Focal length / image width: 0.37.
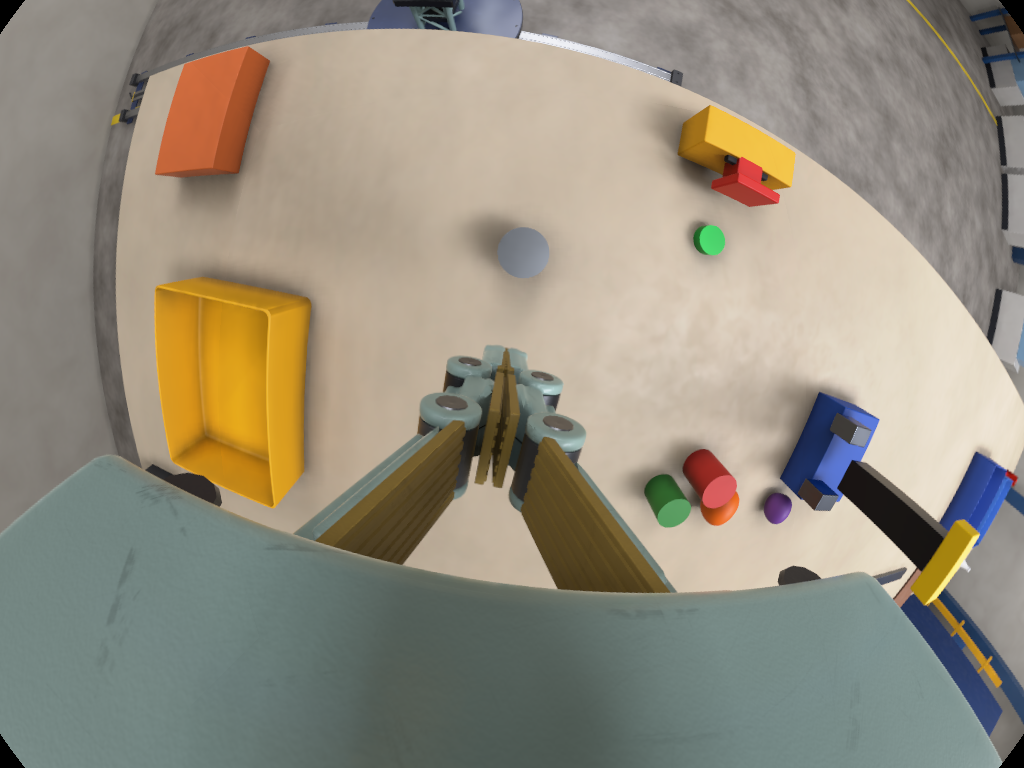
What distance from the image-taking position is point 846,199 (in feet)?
1.216

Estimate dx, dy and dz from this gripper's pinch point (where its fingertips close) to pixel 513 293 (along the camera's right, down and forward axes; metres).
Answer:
(0.008, -0.108, 0.235)

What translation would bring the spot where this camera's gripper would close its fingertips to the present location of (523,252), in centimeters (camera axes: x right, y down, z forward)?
(1.8, -13.2, 15.7)

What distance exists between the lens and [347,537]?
6.0 cm

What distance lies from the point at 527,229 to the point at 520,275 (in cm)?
4.7

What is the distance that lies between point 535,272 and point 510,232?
0.157 ft

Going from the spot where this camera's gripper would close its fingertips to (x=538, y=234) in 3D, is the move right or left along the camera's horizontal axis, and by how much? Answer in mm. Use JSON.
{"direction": "right", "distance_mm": 33}

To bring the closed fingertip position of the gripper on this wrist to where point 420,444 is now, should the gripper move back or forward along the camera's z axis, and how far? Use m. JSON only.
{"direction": "back", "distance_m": 0.104}

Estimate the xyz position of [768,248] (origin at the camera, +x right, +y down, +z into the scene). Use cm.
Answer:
(35.4, -18.7, 40.8)

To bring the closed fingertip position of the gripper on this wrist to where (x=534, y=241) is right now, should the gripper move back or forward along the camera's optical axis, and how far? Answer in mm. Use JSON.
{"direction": "forward", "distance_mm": 153}

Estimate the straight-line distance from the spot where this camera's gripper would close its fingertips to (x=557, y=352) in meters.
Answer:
0.270

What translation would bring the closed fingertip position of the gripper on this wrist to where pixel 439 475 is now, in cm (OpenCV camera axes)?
(-1.5, 2.6, -9.6)

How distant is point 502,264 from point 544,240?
49 mm

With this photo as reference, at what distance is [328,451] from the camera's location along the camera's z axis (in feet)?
1.666

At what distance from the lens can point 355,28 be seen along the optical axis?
0.877m

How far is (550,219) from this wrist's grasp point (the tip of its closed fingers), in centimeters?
28.5

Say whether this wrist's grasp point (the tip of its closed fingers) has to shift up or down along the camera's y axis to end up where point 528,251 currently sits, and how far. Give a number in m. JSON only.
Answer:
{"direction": "up", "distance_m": 0.133}

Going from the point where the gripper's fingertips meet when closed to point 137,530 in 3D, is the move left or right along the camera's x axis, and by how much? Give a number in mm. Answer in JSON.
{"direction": "left", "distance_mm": 29}

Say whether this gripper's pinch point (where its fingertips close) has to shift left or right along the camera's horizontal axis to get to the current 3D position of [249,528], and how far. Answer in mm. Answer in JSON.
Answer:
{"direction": "left", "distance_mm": 19}

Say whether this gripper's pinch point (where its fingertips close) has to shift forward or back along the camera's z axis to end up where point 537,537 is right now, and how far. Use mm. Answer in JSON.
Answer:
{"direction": "back", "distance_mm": 90}
